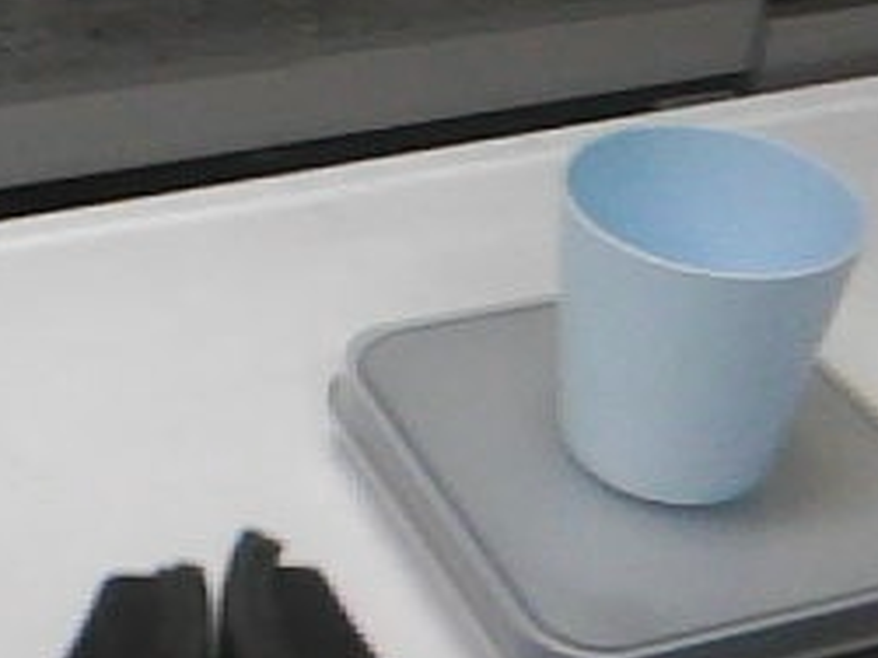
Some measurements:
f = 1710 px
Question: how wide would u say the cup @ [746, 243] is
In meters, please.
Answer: ~0.065 meters.

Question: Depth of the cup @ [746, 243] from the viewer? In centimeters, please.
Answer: ~46.6 centimeters.

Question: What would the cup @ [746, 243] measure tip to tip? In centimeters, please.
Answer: ~10.0 centimeters.

